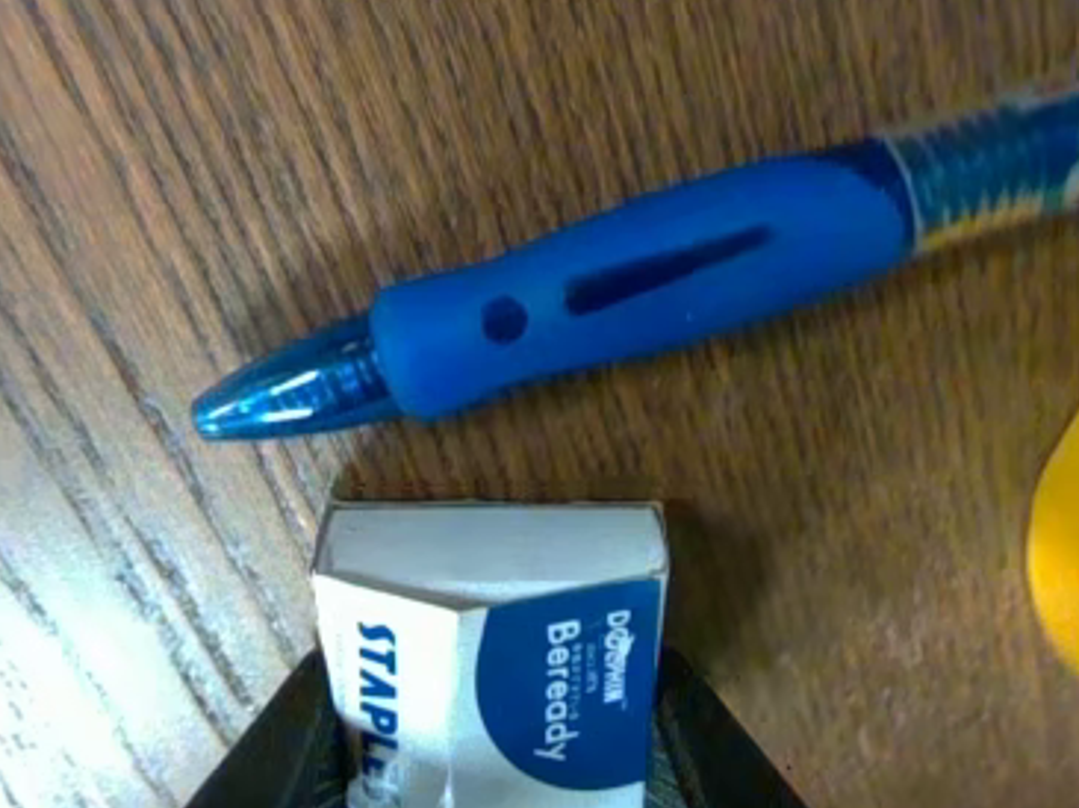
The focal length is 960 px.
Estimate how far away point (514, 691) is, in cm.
7.7
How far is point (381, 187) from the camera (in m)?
0.080
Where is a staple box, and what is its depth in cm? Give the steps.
Pixel: (490, 667)
Edges: (328, 694), (655, 694)
Apparent size = 655 - 328 = 327 px
Actual size ≈ 2.7 cm
Depth = focal length * actual size / apparent size = 960 * 2.7 / 327 = 7.9 cm
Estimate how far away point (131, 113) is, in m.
0.077
